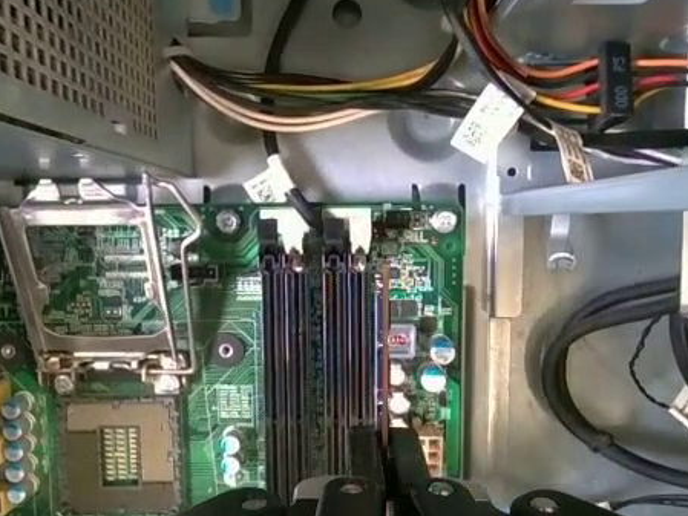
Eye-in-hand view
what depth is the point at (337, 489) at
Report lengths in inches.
4.8
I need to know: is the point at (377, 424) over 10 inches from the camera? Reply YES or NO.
NO
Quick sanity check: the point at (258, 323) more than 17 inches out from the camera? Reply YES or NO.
NO
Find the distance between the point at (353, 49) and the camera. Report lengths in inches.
8.2
